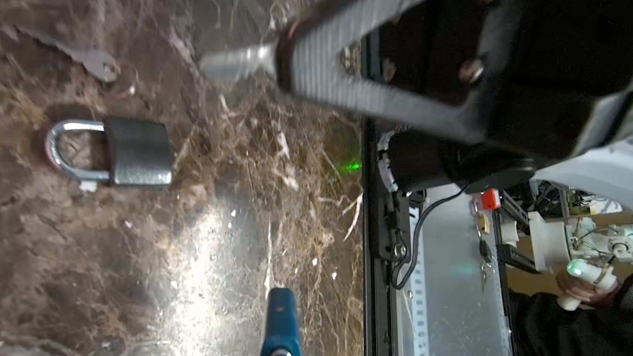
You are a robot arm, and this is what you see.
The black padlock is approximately 3 cm in width.
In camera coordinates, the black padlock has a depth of 14 cm.
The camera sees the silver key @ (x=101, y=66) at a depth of 14 cm.
